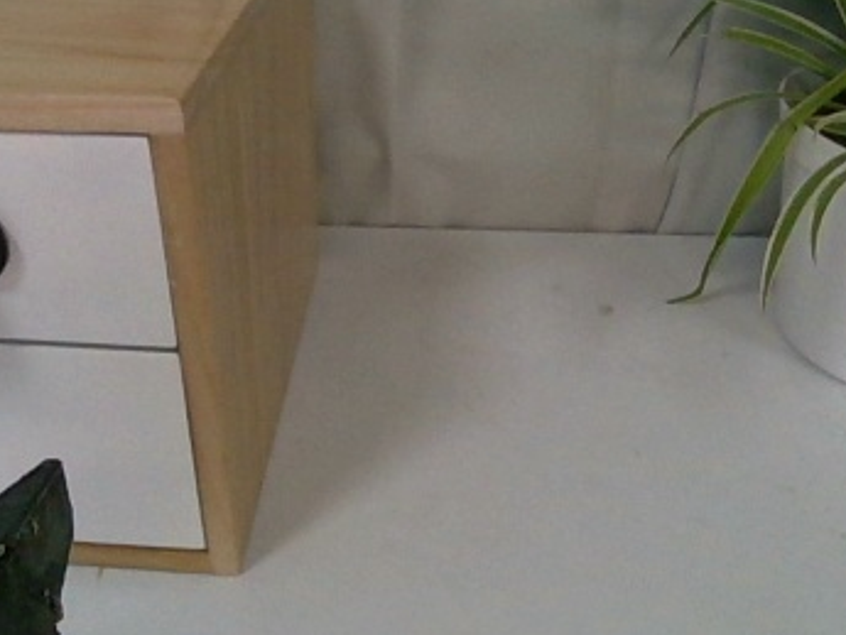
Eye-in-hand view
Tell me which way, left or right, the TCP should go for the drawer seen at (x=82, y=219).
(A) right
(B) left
B
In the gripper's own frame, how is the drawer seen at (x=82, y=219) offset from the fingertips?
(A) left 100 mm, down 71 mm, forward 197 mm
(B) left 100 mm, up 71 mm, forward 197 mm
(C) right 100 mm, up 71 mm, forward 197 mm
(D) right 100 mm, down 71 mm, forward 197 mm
A
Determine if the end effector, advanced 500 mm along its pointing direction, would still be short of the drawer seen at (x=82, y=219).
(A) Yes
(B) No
B
